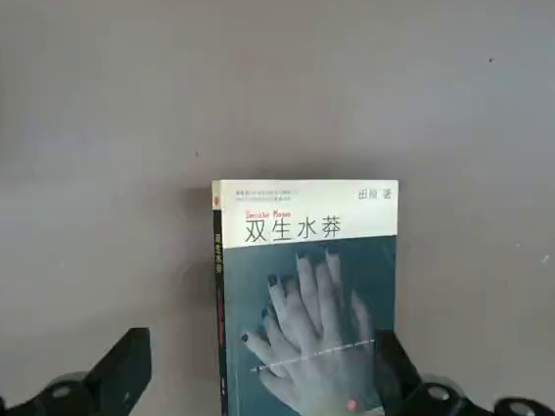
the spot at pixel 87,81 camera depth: 275 millimeters.
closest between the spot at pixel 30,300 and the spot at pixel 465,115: The spot at pixel 30,300.
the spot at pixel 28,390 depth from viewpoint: 281 millimeters.
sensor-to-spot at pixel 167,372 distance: 309 millimeters.
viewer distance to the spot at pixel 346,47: 327 millimeters.
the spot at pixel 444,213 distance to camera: 369 millimeters.
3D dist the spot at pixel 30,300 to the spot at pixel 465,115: 405 millimeters.
